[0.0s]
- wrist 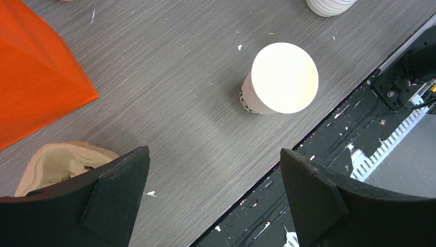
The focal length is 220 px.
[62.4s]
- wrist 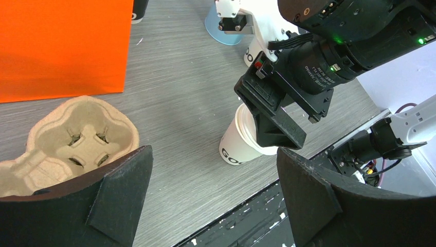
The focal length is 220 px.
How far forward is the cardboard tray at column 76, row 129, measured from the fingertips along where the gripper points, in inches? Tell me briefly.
3.9 in more.
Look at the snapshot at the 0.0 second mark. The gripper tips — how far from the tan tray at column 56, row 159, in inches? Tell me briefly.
That's about 8.8 in.
